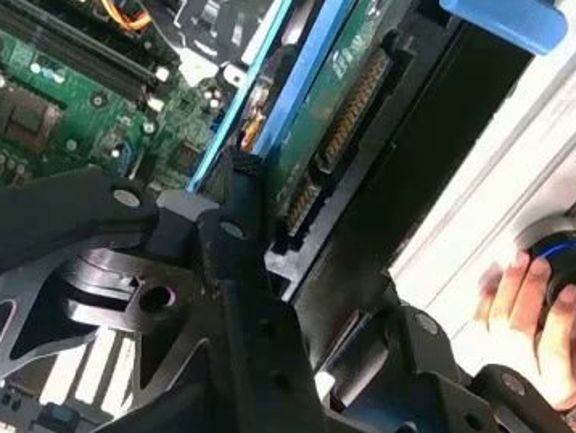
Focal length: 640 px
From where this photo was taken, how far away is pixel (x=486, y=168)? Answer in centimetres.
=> 48.6 cm or so.
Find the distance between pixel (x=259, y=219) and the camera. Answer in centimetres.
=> Its depth is about 13.0 cm.
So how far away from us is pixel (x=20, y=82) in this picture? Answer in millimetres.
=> Approximately 427 mm.
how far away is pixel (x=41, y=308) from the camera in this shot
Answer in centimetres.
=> Around 10.2 cm.
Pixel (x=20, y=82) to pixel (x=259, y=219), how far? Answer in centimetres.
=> Around 35.7 cm.
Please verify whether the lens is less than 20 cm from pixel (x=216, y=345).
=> Yes.
